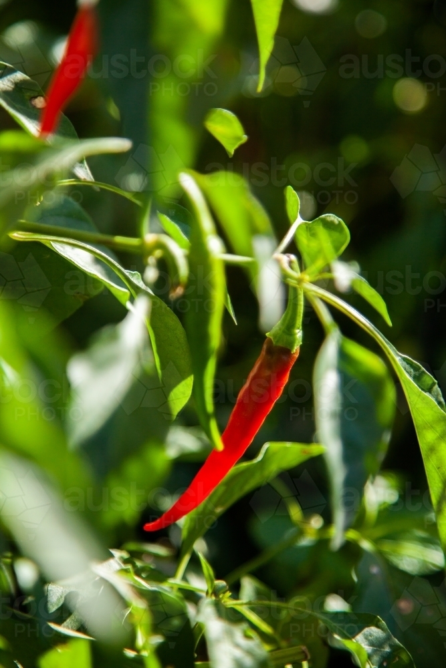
- Could you estimate how far the second red chili pepper seen at (246, 410) is from the camera in cm? Use a full sentence.
- The second red chili pepper seen at (246, 410) sits 25.5 cm from the camera.
- For point (171, 39) and point (331, 401), whose distance to the camera is larger? Use a full sentence.
- Given point (171, 39) and point (331, 401), the farther one from the lens is point (331, 401).
- How much distance lies between the green stalk seen at (290, 322) and the second red chili pepper seen at (246, 410), point to point in cm? Use a full sentence.
- The direct distance between the green stalk seen at (290, 322) and the second red chili pepper seen at (246, 410) works out to 2.8 cm.
- how far away is the green stalk seen at (290, 322) from the camera in this shot
(in cm) Use a full sentence.
- Looking through the camera, the green stalk seen at (290, 322) is about 24.3 cm away.
